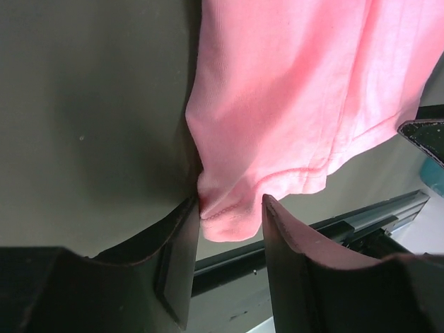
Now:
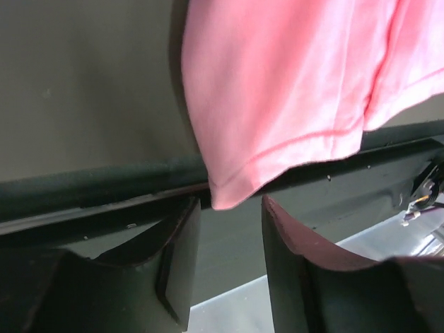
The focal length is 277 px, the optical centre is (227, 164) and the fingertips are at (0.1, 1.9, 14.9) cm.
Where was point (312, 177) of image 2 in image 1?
[243, 270]
